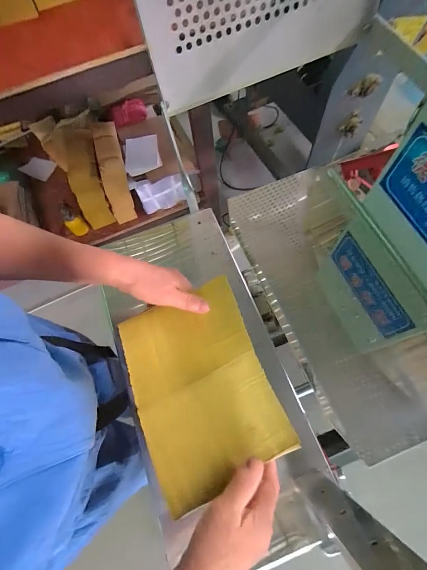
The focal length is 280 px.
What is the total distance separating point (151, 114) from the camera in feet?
3.418

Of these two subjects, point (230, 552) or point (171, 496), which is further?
point (171, 496)

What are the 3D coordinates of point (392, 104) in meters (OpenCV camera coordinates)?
(0.786, -0.789, 1.239)

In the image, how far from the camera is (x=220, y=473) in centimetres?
30.7

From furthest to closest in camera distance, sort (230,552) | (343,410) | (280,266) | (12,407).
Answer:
(280,266) → (343,410) → (230,552) → (12,407)

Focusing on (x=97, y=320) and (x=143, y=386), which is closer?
(x=143, y=386)

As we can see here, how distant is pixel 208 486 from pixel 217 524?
0.044 meters

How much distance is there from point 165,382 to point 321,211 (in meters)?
0.880

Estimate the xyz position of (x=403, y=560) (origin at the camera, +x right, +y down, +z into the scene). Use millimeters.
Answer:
(133, 193, 194)

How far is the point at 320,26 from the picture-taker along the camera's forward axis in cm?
57.7

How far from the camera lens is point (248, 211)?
0.999 m

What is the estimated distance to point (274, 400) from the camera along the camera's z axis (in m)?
0.335

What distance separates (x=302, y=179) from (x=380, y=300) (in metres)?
0.515

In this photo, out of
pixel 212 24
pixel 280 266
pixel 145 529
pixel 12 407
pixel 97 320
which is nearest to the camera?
pixel 12 407

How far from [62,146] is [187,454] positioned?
3.515ft

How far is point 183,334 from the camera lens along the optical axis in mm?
366

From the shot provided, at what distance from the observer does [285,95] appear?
1.495 meters

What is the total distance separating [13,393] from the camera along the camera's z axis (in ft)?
0.608

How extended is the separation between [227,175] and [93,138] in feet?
3.117

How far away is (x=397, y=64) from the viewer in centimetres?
96.5

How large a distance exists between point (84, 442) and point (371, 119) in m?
1.532

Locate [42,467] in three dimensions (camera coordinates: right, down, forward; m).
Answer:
(-0.115, 0.122, 0.187)
